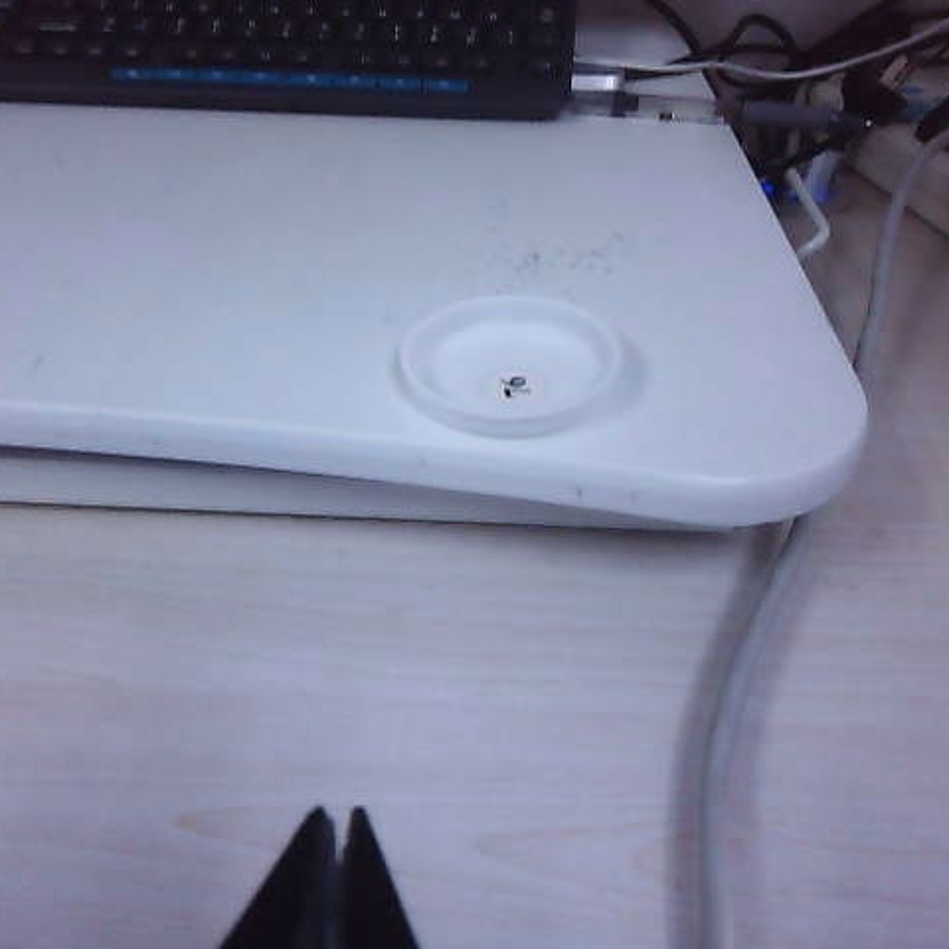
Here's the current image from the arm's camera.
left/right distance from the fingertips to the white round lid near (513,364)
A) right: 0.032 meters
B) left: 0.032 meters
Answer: A
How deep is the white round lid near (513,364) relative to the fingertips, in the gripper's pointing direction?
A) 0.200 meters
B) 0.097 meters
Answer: A
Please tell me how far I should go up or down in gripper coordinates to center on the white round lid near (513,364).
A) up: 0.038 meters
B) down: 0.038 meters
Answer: B
